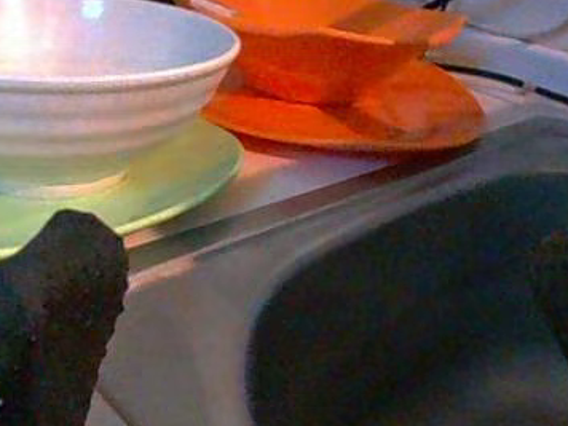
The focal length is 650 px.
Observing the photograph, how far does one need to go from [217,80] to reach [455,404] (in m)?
0.266

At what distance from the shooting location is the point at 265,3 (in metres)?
0.484

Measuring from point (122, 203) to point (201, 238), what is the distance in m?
0.034

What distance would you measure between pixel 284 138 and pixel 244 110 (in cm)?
6.5

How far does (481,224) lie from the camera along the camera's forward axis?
361 mm

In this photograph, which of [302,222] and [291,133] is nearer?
[302,222]

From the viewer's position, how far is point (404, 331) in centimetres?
34.1

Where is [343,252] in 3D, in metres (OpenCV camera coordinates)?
(0.026, 0.017, 0.281)

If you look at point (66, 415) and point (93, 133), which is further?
point (93, 133)

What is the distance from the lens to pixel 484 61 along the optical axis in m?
0.530

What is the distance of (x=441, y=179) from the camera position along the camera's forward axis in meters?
0.348

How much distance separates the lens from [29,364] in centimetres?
6.8

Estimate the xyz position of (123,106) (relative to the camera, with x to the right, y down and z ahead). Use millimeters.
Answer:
(-54, -36, 215)

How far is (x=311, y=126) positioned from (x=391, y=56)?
2.46 inches

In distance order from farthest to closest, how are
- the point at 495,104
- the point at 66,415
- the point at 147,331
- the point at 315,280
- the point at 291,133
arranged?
the point at 495,104 → the point at 291,133 → the point at 315,280 → the point at 147,331 → the point at 66,415

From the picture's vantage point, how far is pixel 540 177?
14.81 inches

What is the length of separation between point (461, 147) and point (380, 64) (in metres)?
0.071

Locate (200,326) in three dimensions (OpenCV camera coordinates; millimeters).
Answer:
(-27, 37, 211)

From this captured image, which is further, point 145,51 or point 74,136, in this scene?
point 145,51

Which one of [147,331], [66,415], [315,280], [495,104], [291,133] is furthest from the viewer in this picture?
[495,104]

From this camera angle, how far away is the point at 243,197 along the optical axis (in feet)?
0.959

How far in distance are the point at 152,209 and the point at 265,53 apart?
16.3cm

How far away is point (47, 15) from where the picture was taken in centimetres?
31.8
